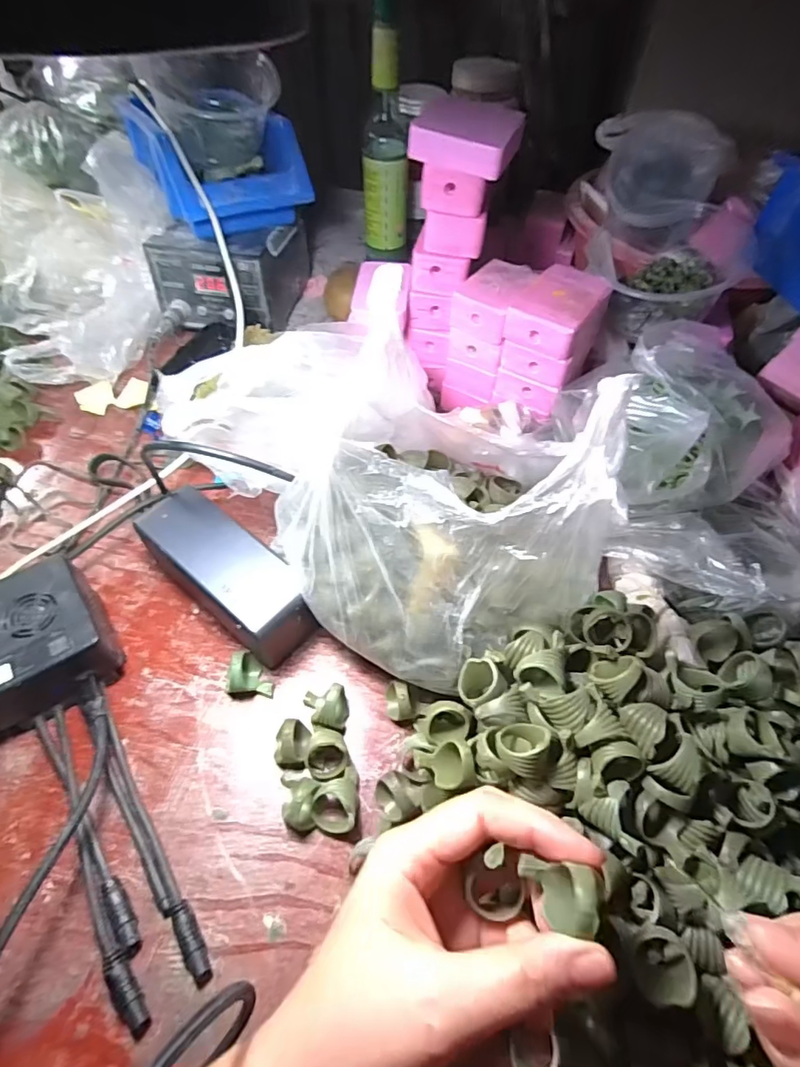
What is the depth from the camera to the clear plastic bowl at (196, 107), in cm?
46.5
